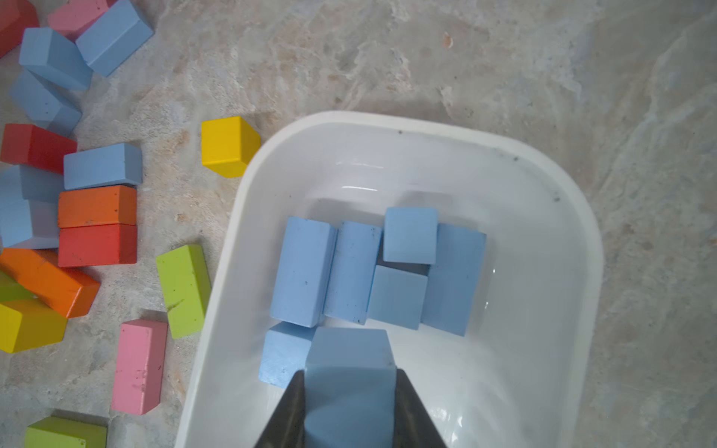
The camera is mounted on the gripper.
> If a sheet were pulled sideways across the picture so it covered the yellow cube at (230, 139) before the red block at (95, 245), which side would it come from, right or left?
right
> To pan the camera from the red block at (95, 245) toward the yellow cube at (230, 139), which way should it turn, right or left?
right
